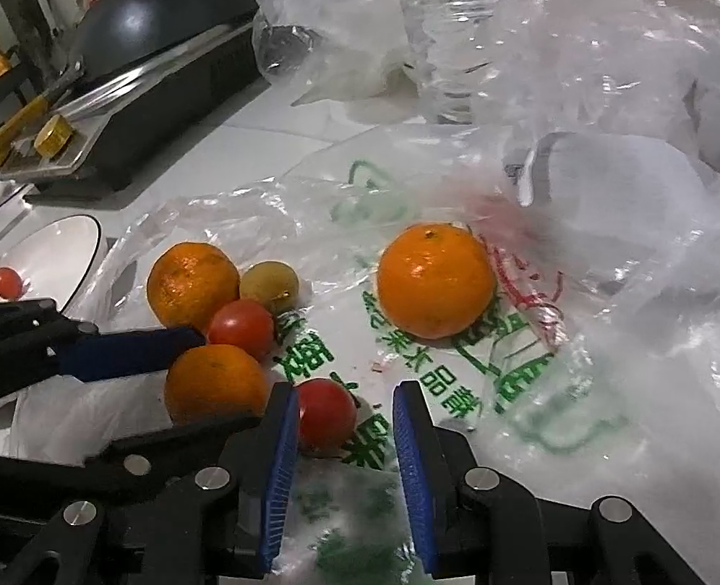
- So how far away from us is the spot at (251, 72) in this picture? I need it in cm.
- 49.5 cm
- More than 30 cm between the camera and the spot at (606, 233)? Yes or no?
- no
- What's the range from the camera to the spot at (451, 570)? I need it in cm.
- 6.9 cm
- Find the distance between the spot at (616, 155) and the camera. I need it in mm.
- 124 mm
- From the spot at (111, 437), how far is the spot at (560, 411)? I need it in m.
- 0.190 m
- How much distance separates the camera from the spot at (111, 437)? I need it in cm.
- 17.7 cm
